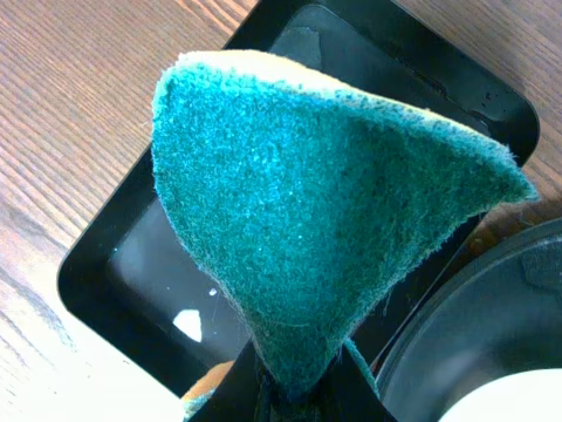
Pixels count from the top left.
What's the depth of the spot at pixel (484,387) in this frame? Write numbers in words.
Twenty-six centimetres

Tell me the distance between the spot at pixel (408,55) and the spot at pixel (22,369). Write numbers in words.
Thirty-six centimetres

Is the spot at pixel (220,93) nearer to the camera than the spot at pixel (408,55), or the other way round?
The spot at pixel (220,93)

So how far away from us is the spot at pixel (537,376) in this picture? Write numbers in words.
Twenty-five centimetres

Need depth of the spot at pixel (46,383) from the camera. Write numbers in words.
Twenty-eight centimetres

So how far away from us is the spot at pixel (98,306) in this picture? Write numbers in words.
Twenty-six centimetres

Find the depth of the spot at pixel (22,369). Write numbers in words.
Twenty-eight centimetres

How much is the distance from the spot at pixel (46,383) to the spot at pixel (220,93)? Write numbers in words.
Thirty-one centimetres

